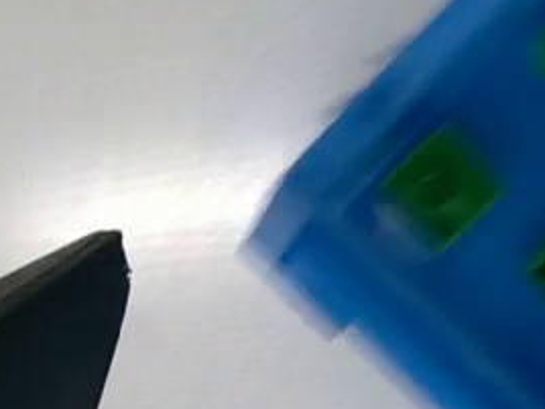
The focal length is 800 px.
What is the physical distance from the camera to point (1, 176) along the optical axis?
32.9 cm

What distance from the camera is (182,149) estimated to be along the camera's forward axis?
311 millimetres

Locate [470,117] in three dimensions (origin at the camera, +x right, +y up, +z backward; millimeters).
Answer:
(72, 32, -281)

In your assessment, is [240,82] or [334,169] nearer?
[334,169]

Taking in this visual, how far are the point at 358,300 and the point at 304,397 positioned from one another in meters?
0.071

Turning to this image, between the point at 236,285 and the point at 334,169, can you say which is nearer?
the point at 334,169

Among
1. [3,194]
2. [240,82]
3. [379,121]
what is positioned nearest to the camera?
[379,121]

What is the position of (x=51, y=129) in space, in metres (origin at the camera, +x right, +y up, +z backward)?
(-0.084, 0.030, -0.322)

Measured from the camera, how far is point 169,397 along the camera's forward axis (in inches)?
12.80

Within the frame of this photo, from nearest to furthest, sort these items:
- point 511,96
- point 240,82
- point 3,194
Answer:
point 511,96 < point 240,82 < point 3,194

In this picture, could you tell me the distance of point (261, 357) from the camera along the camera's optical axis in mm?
314

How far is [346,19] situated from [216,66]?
5.2cm

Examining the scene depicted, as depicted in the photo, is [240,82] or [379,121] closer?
[379,121]

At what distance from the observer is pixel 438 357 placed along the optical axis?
0.268 meters

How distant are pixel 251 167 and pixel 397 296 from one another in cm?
7.3

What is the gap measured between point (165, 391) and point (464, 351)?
4.64 inches

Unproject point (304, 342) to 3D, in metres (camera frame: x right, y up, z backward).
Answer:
(0.013, -0.052, -0.310)

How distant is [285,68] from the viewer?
29.8cm

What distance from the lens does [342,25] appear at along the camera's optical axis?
0.954 ft

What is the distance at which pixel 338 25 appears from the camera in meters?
0.291

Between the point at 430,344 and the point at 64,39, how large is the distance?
180mm

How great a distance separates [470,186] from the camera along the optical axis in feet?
0.889

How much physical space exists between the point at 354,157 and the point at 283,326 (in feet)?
0.417
